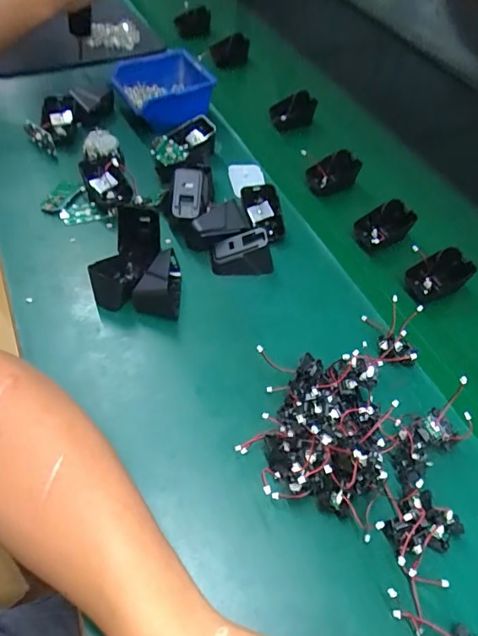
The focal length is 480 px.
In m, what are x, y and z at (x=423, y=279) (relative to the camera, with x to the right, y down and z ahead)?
(0.205, -0.043, 0.528)

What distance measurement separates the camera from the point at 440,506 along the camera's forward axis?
1.222ft

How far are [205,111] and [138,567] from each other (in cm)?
58.2

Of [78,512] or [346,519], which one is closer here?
[78,512]

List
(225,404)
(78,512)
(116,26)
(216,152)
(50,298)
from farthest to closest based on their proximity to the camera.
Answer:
1. (116,26)
2. (216,152)
3. (50,298)
4. (225,404)
5. (78,512)

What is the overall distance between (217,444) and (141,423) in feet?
0.23

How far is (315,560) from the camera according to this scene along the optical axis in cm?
35.4

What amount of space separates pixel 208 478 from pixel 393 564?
154 mm

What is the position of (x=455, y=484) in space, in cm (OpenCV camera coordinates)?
(17.6, 13.6, 38.7)

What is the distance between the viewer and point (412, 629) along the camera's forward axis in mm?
329

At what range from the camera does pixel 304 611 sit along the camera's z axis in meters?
0.33

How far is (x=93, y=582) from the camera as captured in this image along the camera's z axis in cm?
28.2

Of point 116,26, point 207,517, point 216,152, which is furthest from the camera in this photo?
point 116,26

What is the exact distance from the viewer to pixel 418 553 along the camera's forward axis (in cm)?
34.8

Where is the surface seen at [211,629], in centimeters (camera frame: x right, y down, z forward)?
(-1.6, 18.0, 27.4)

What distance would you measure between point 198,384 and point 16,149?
1.445 feet

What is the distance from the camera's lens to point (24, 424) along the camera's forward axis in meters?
0.32

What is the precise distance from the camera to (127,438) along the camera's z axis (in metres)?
0.41

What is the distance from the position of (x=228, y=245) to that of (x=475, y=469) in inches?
12.56

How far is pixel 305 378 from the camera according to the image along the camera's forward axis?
16.53 inches

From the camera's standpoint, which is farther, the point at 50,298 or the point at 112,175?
the point at 112,175

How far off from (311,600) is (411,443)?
14.5cm

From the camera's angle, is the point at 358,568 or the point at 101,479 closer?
the point at 101,479
